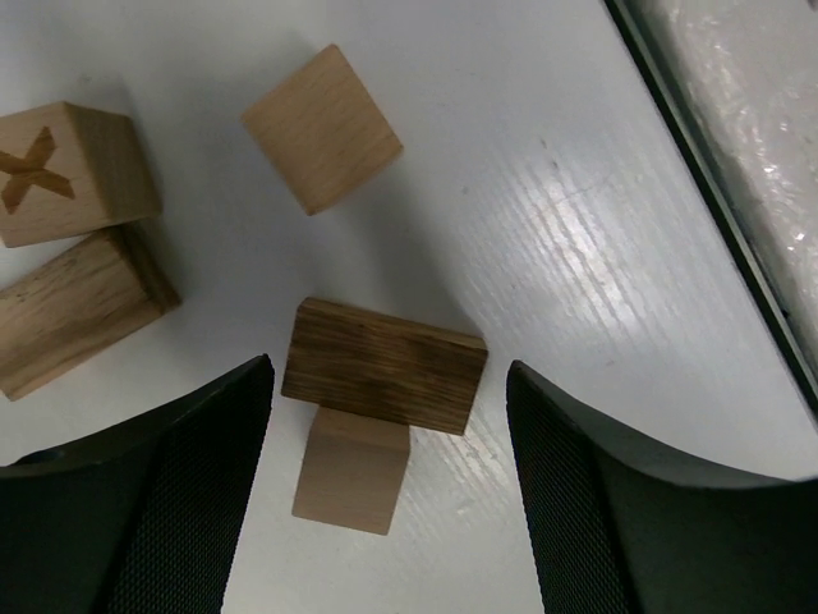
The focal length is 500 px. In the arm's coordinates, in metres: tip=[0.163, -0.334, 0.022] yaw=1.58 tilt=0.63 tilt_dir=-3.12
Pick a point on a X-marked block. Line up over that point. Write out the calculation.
X-marked block: at (74, 178)
Going straight down, the gripper lands at: (387, 366)
Offset right in the image ~ -0.077 m
Offset up in the image ~ 0.055 m
Image right, in the arm's axes = (cos(yaw), sin(yaw)) = (cos(1.58), sin(1.58)) = (-0.009, 1.000)
Image up, in the arm's axes = (-sin(yaw), cos(yaw)) = (-1.000, -0.009)
Move = offset right * image right + offset up * image up = -0.077 * (-0.009, 1.000) + 0.055 * (-1.000, -0.009) = (-0.054, -0.077) m
Target = tip + move = (0.163, -0.334) + (-0.054, -0.077) = (0.109, -0.411) m
Distance to move = sqrt((-0.054)**2 + (-0.077)**2) = 0.094 m
Lined up before the move (within 0.02 m)? 0.094 >= 0.02, so no
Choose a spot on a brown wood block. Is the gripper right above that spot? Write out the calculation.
Brown wood block: at (320, 127)
Going straight down, the gripper lands at: (387, 366)
Offset right in the image ~ -0.015 m
Offset up in the image ~ 0.067 m
Image right, in the arm's axes = (cos(yaw), sin(yaw)) = (cos(1.58), sin(1.58)) = (-0.009, 1.000)
Image up, in the arm's axes = (-sin(yaw), cos(yaw)) = (-1.000, -0.009)
Move = offset right * image right + offset up * image up = -0.015 * (-0.009, 1.000) + 0.067 * (-1.000, -0.009) = (-0.067, -0.016) m
Target = tip + move = (0.163, -0.334) + (-0.067, -0.016) = (0.096, -0.350) m
Distance to move = sqrt((-0.067)**2 + (-0.016)**2) = 0.069 m
Lined up (within 0.02 m)? 0.069 >= 0.02, so no
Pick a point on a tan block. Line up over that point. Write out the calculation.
Tan block: at (355, 457)
Going straight down, the gripper lands at: (387, 366)
Offset right in the image ~ -0.008 m
Offset up in the image ~ -0.023 m
Image right, in the arm's axes = (cos(yaw), sin(yaw)) = (cos(1.58), sin(1.58)) = (-0.009, 1.000)
Image up, in the arm's axes = (-sin(yaw), cos(yaw)) = (-1.000, -0.009)
Move = offset right * image right + offset up * image up = -0.008 * (-0.009, 1.000) + (-0.023) * (-1.000, -0.009) = (0.023, -0.008) m
Target = tip + move = (0.163, -0.334) + (0.023, -0.008) = (0.186, -0.342) m
Distance to move = sqrt(0.023**2 + (-0.008)**2) = 0.024 m
Lined up before the move (within 0.02 m)? 0.024 >= 0.02, so no
